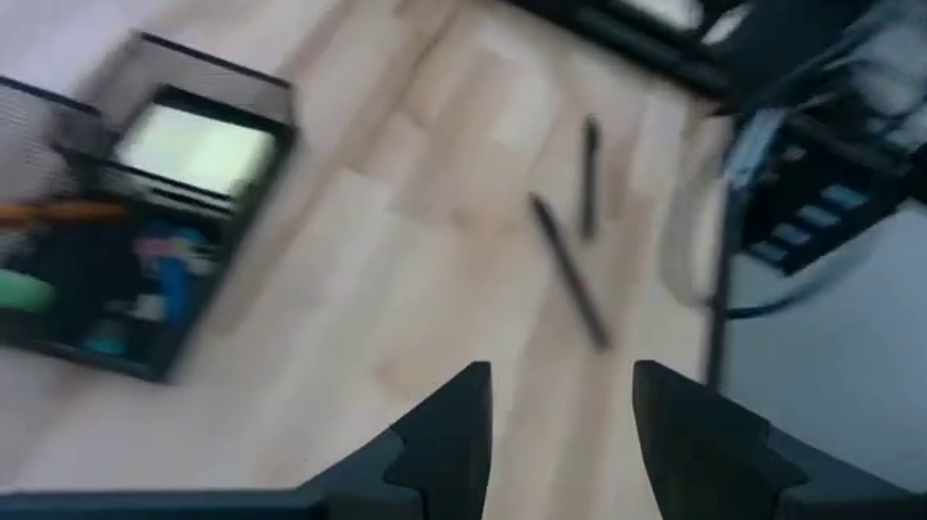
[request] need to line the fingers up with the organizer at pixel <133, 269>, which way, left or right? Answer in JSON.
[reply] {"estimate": "left"}
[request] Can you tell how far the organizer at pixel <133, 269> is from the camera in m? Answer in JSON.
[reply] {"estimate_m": 0.313}
